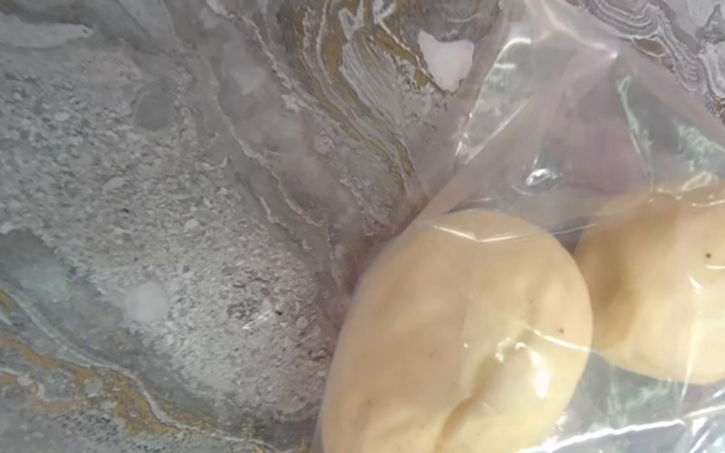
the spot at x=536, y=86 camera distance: 18.0cm.
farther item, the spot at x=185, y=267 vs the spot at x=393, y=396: The spot at x=185, y=267.
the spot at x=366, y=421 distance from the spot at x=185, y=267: 8.0cm.
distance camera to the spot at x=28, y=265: 16.3cm.
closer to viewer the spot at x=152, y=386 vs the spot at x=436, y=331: The spot at x=436, y=331.
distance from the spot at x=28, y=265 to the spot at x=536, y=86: 17.5cm.
